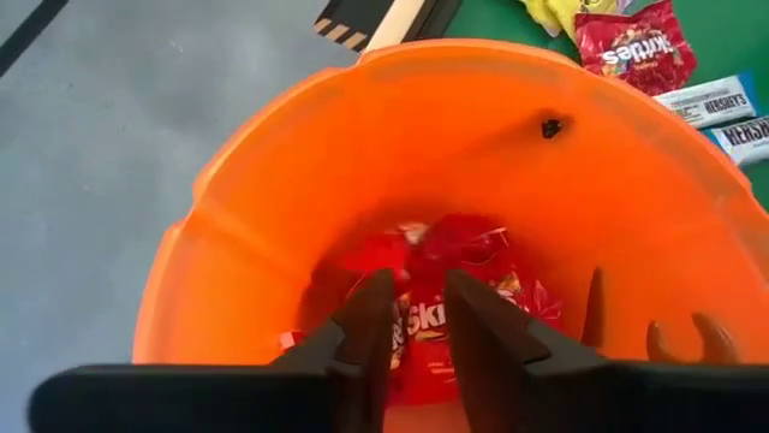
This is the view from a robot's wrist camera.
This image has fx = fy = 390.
The red candy packet @ (633, 47) is the target. How far do I shift sideways and vertically to align? Use centimeters.
Needs 15.9 centimeters right and 7.6 centimeters up to point at the red candy packet @ (633, 47).

Does the TCP fall short of the red candy packet @ (633, 47) after 30 centimeters along its heading? True or false?
false

